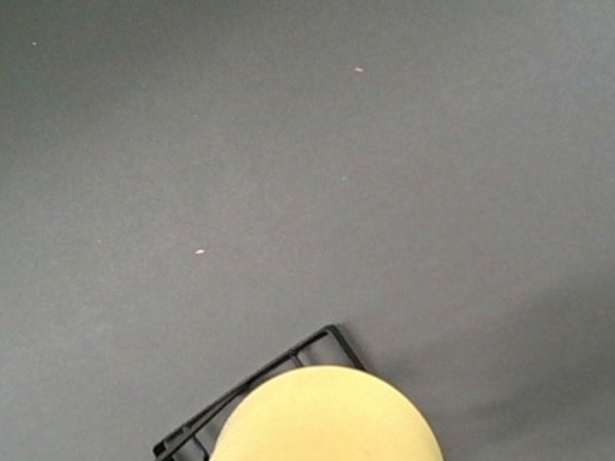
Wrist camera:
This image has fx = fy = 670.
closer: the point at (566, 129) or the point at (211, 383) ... the point at (566, 129)
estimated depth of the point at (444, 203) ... 34.3 centimetres
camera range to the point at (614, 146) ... 32.3 centimetres
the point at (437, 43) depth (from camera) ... 34.0 centimetres
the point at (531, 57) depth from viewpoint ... 33.0 centimetres
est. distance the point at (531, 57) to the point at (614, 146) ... 5.9 centimetres
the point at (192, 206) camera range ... 37.6 centimetres
